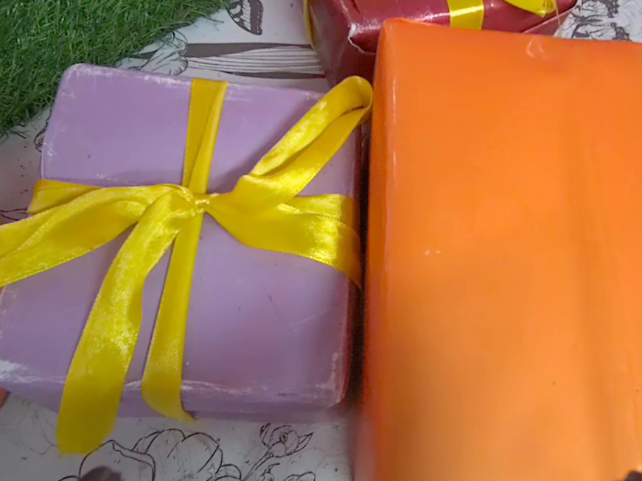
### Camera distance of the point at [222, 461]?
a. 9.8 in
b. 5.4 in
a

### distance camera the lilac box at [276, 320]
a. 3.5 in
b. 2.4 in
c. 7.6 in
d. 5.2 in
c

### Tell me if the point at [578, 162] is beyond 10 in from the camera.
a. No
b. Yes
a

